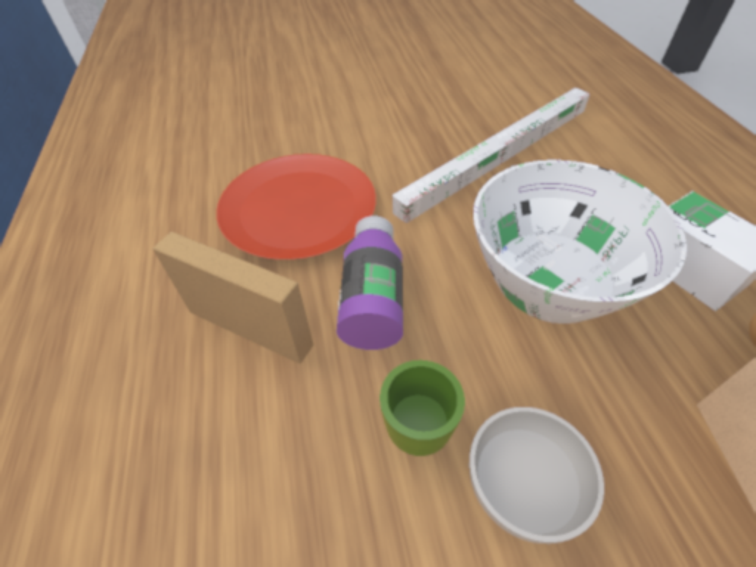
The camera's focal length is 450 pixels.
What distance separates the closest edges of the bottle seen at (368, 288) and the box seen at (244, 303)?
2 cm
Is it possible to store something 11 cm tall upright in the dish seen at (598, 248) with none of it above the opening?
nope
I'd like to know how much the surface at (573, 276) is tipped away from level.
0°
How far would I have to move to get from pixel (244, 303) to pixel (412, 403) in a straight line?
12 cm
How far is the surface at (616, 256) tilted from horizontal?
64°
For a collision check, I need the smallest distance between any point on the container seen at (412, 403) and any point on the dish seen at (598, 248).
7 cm
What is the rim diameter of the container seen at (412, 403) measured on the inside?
4 cm
